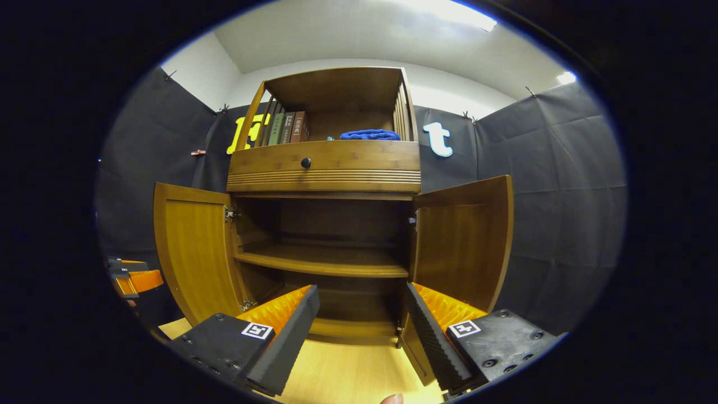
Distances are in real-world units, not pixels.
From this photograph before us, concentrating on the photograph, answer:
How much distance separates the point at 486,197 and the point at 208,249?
560 millimetres

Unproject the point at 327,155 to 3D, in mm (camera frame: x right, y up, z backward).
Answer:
(-83, 144, -433)

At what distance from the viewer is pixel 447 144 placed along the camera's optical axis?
40.76 inches

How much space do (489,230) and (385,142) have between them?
35.4cm

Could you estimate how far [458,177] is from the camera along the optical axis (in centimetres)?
102.4

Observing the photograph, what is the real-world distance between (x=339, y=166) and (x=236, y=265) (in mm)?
452

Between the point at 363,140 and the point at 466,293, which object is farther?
the point at 363,140

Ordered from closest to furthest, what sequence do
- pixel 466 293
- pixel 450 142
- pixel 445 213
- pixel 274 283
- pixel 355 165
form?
pixel 466 293
pixel 445 213
pixel 355 165
pixel 274 283
pixel 450 142

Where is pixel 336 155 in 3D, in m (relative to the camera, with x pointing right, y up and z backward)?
(-0.059, 0.145, -0.434)

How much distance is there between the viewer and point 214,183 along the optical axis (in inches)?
29.57

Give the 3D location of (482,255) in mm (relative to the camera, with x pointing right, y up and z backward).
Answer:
(154, -71, -183)

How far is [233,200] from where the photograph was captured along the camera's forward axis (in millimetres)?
434

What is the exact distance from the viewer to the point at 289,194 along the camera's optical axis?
431mm

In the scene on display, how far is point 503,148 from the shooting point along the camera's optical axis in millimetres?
825

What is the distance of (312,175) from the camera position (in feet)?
1.402

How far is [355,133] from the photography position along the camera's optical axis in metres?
0.540

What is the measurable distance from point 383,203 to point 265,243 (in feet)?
1.786

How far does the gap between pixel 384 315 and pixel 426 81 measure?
1909mm

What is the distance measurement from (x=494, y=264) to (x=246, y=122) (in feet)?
2.413

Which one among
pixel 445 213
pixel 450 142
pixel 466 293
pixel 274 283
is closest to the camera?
pixel 466 293

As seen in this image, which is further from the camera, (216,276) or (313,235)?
(313,235)

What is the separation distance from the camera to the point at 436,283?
29.6 cm

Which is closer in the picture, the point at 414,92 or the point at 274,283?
the point at 274,283
